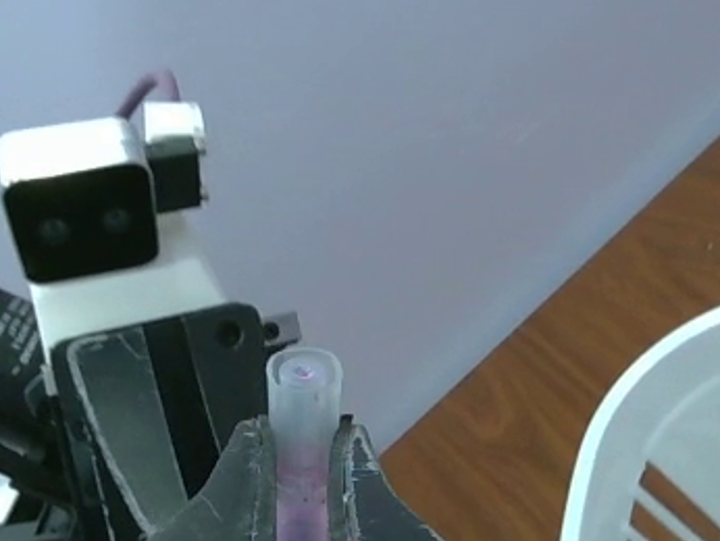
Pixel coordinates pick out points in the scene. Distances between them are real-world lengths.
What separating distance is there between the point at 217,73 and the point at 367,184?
0.520 ft

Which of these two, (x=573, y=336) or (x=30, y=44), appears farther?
(x=573, y=336)

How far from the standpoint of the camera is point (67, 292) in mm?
236

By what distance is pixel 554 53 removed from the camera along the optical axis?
731 mm

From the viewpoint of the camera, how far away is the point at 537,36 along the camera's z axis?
2.370 ft

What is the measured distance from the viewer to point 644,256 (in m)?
0.721

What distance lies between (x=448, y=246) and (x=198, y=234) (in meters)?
0.229

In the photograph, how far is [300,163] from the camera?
0.704m

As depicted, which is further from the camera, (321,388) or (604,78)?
(604,78)

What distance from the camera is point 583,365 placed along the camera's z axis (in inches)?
26.83

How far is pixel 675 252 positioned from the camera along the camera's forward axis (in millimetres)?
700

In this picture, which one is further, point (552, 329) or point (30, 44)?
point (552, 329)

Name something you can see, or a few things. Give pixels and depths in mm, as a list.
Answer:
- purple tint [304, 423]: 128 mm

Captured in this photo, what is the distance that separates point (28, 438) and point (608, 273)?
55.8 centimetres

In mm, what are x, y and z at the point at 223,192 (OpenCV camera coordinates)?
(-116, -65, 694)

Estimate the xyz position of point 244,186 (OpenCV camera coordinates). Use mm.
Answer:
(-98, -70, 698)

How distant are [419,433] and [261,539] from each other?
0.692 metres

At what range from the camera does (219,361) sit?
0.747 feet
